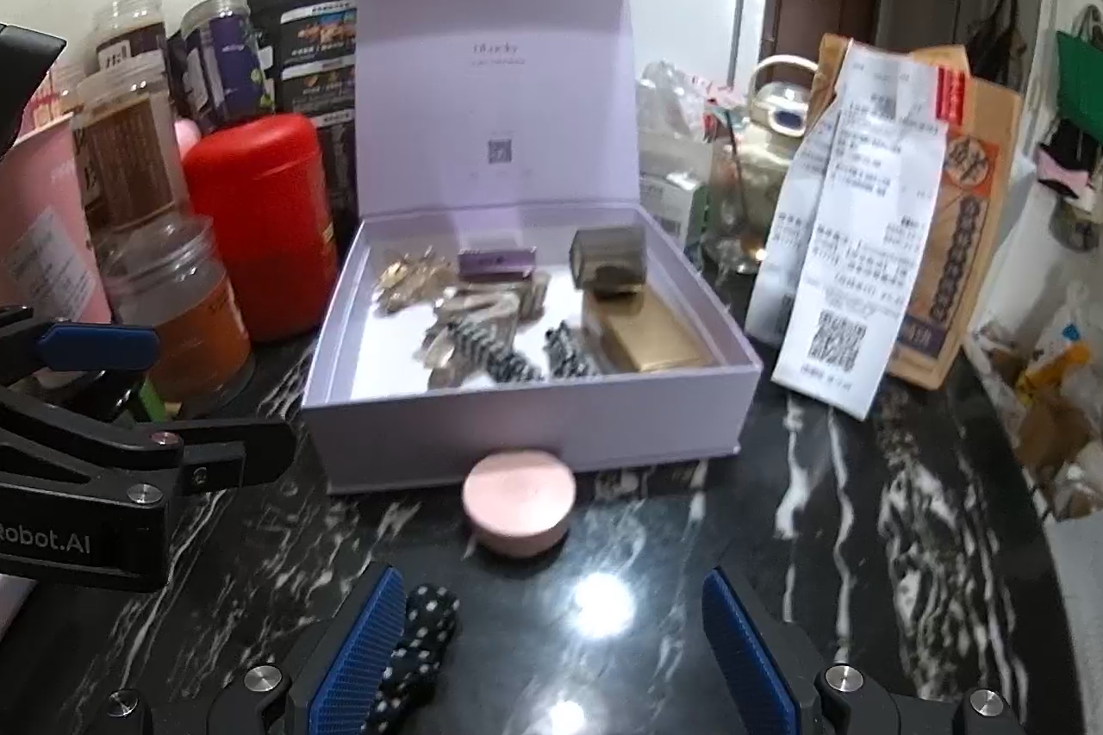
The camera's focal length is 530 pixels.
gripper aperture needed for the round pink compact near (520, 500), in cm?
4.9 cm
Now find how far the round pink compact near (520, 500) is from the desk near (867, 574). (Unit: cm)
17.7 cm
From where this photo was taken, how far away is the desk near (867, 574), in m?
0.227 m
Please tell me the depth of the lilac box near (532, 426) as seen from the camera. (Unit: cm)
24.6 cm
